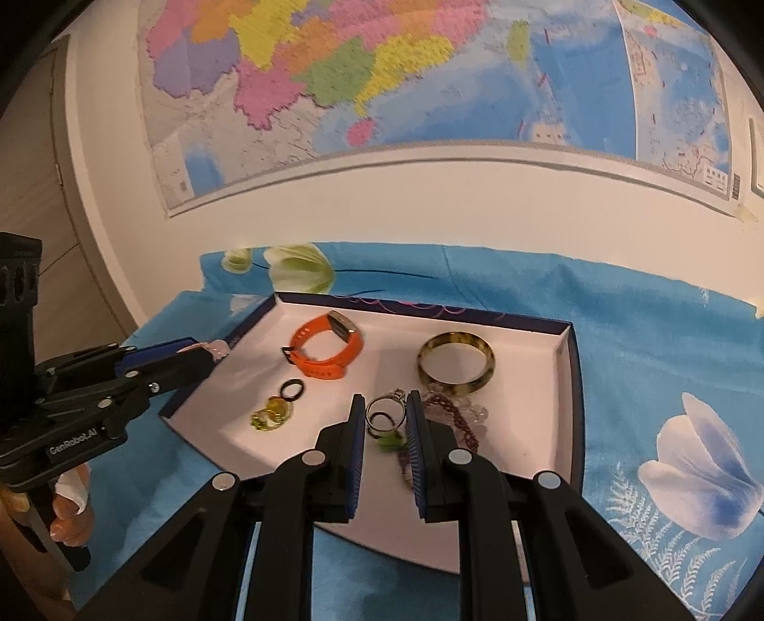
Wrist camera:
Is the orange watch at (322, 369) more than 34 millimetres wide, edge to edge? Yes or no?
Yes.
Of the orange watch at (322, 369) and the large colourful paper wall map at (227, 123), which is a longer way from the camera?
The large colourful paper wall map.
